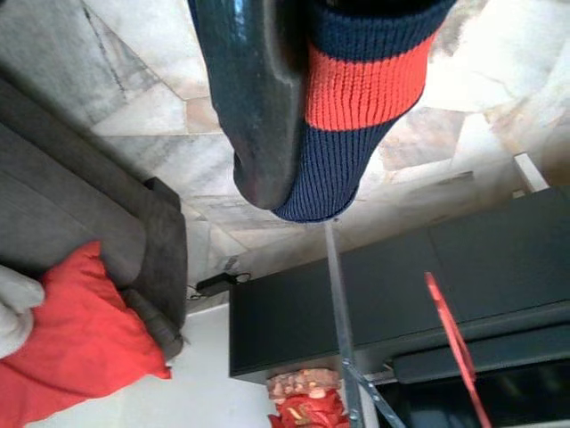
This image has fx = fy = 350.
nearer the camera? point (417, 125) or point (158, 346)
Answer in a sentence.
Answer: It's point (158, 346).
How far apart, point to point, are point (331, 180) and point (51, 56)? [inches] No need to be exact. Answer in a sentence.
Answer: The distance is about 38 in.
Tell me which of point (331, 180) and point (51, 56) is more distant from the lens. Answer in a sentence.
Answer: The more distant is point (51, 56).
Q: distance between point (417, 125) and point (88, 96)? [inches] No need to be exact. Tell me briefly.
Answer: approx 35 in
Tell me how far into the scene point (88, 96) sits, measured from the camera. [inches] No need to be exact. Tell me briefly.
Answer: Around 35 in.
